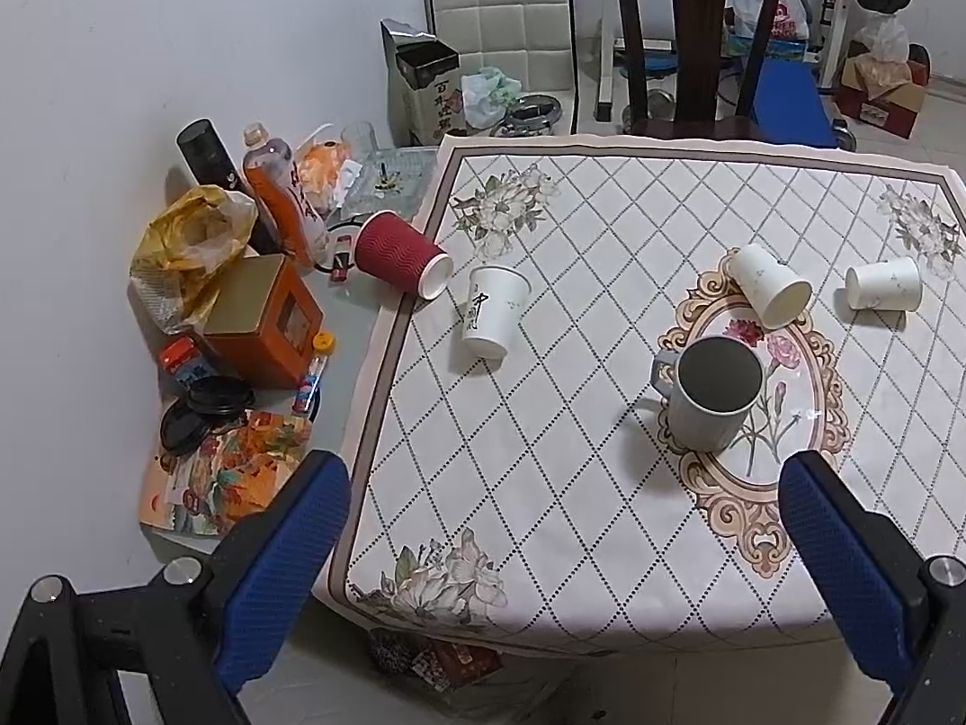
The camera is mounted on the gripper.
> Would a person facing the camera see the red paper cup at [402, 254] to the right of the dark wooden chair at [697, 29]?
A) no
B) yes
B
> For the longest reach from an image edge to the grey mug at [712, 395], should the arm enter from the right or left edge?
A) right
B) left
B
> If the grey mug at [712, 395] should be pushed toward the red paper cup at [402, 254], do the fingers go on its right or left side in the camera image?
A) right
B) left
A
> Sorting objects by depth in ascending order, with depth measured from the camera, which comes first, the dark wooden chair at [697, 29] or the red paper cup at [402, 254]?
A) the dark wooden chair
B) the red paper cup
B
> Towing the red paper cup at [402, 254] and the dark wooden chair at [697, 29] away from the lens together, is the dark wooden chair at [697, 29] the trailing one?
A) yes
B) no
B
